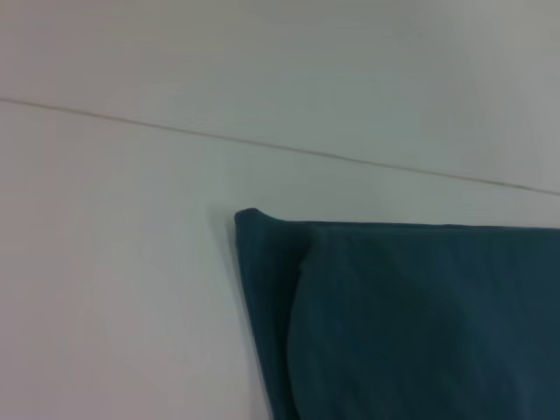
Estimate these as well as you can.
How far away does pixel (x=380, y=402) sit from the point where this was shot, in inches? 10.1 inches
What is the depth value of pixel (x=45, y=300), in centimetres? 22.8 centimetres
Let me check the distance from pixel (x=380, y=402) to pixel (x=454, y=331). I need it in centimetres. 7.2 centimetres
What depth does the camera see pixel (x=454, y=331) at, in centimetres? 30.1 centimetres
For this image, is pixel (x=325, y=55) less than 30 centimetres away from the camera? no
